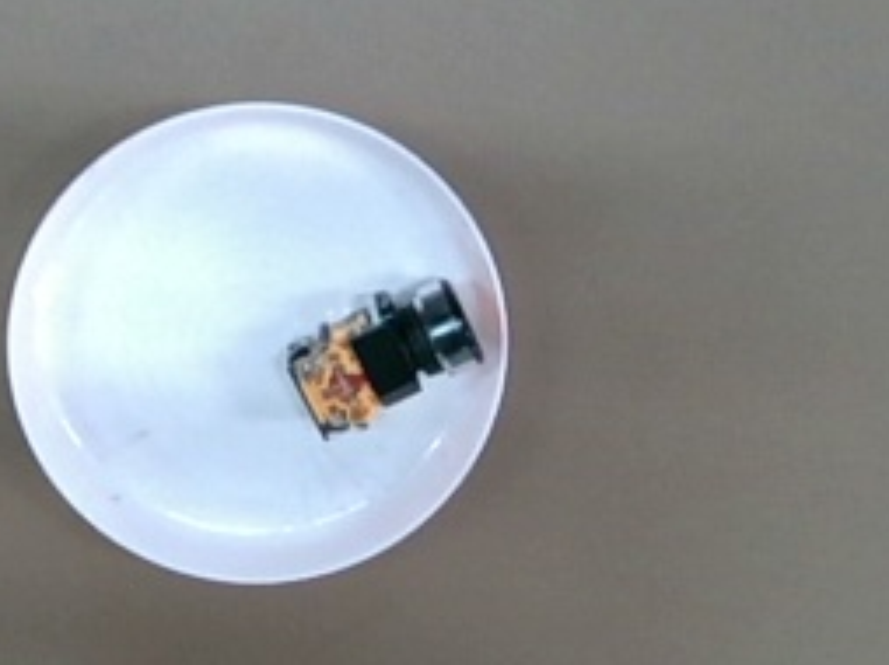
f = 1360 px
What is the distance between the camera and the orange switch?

485 millimetres.

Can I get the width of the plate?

184 millimetres.

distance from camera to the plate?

514 millimetres.

